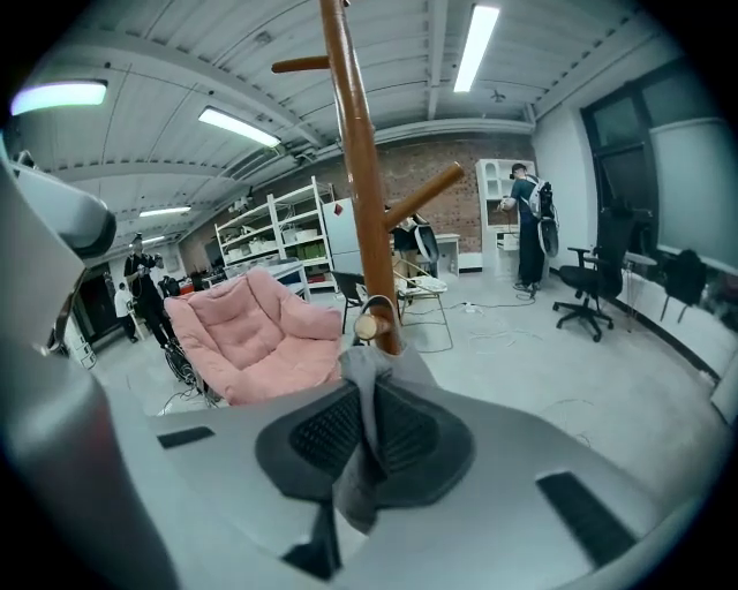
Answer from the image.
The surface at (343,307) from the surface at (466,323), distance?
1.49 meters.
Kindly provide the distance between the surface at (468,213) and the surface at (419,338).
2.34 meters.
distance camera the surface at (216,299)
0.74 meters.
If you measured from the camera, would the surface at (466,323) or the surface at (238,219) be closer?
The surface at (466,323).
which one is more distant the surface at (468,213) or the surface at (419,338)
The surface at (468,213).
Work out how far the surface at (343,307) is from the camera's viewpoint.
2.29 meters.
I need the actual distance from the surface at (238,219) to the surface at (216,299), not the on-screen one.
3.29 meters.
